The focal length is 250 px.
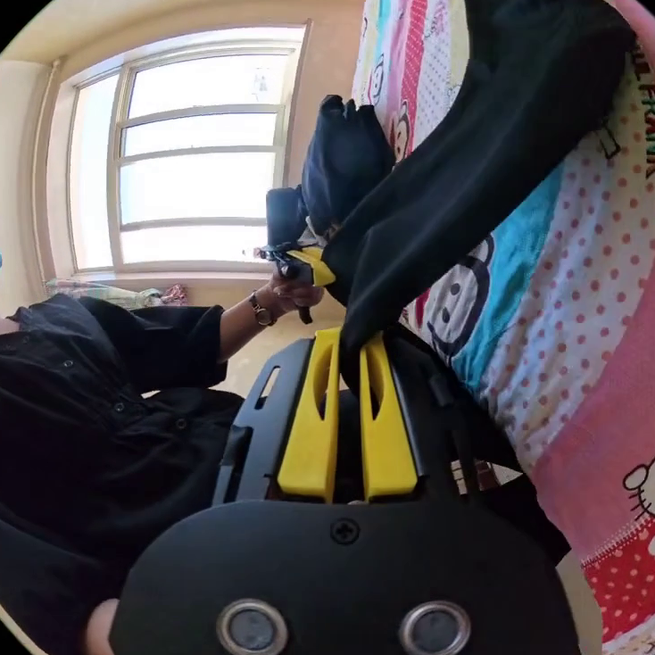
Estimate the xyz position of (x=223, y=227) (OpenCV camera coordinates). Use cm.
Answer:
(-66.3, -63.5, 144.3)

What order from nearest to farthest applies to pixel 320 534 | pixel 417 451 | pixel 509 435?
pixel 320 534 → pixel 417 451 → pixel 509 435

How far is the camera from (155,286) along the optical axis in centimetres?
142.1

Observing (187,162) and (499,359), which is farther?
(187,162)

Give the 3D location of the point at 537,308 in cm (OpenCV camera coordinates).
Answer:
(15.6, -1.6, 14.5)

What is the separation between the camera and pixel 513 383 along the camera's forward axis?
6.31 inches

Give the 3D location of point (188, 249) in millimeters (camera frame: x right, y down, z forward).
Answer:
(-934, -525, 1494)

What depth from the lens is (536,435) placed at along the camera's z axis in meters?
0.131

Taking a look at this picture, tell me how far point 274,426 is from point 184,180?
1.781m

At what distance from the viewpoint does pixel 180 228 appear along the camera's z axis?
4.670ft

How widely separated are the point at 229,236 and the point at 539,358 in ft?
5.446

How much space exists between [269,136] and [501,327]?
157.1 cm

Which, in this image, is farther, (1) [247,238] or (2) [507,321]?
(1) [247,238]

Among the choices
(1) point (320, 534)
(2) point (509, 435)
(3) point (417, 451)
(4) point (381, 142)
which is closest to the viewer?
(1) point (320, 534)

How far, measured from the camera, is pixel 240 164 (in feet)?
4.135

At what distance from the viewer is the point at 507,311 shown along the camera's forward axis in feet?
0.553

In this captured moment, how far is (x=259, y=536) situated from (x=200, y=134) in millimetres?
1804

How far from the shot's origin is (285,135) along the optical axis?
110.9cm

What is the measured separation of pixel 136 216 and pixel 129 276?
41.8 cm

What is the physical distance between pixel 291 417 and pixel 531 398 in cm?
17.8

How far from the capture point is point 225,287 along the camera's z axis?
1477 millimetres

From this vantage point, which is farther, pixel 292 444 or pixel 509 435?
pixel 509 435

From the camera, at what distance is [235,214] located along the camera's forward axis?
1.423 m
